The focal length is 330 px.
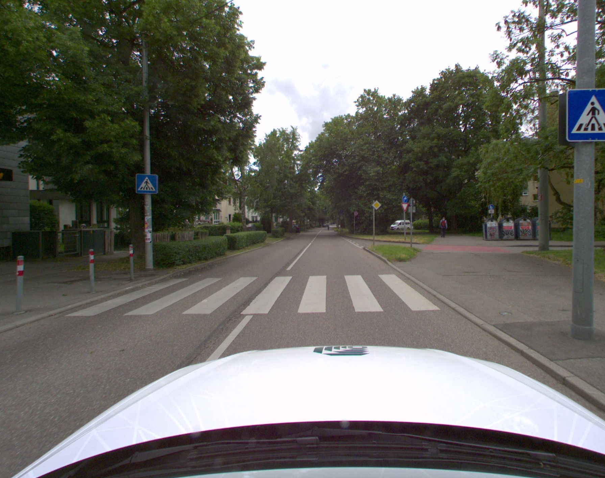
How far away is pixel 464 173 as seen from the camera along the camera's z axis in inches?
1219

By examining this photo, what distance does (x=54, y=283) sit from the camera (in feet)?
29.8

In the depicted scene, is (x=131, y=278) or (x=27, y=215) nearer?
(x=131, y=278)

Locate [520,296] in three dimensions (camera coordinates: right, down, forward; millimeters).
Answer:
(4203, 1088, 5974)

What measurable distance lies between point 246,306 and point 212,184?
11655 mm

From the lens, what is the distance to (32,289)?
27.2 feet

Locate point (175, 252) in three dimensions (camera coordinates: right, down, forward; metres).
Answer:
(-4.18, 0.43, 11.64)

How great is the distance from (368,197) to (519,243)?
68.6ft

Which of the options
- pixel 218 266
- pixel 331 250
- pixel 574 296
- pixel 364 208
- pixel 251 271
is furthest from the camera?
pixel 364 208

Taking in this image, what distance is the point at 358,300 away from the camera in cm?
654

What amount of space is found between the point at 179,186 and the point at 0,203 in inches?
274

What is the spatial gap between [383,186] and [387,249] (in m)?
23.7

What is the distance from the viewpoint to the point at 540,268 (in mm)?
9088

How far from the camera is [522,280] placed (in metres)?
7.56

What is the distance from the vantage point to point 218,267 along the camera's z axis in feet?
40.8

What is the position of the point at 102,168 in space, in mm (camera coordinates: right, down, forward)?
(-5445, -1957, 9601)

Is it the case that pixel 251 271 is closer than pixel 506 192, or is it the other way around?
pixel 251 271

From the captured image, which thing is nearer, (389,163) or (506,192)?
(506,192)

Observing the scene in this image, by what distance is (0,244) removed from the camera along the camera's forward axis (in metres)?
13.9

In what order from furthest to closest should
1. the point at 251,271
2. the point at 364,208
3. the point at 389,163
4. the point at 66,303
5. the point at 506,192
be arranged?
the point at 389,163, the point at 364,208, the point at 506,192, the point at 251,271, the point at 66,303

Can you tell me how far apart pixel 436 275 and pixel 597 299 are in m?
3.73

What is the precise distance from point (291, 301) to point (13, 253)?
13397 millimetres

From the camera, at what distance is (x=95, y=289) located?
26.8ft
